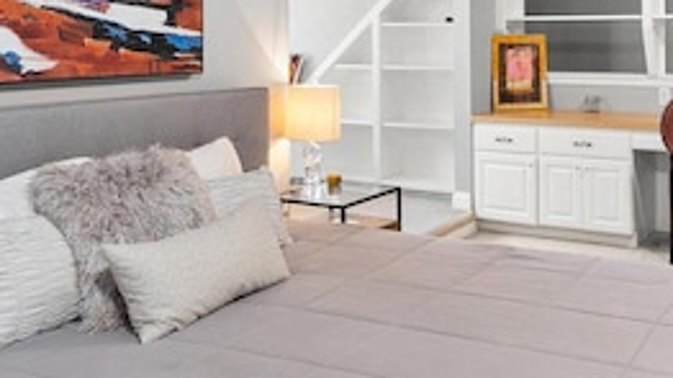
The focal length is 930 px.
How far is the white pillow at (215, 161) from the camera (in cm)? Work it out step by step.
Edges: (195, 170), (238, 152)
Real size ≈ 16.4 cm
Apparent size = √((238 − 195)² + (170 − 152)²) = 47 px
Depth = focal length × real size / apparent size = 930 × 16.4 / 47 = 324.5 cm
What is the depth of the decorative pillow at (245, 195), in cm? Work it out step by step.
Edges: (259, 169), (284, 248)
Real size ≈ 26.8 cm
Apparent size = √((284 − 259)² + (248 − 169)²) = 83 px
Depth = focal length × real size / apparent size = 930 × 26.8 / 83 = 300.3 cm
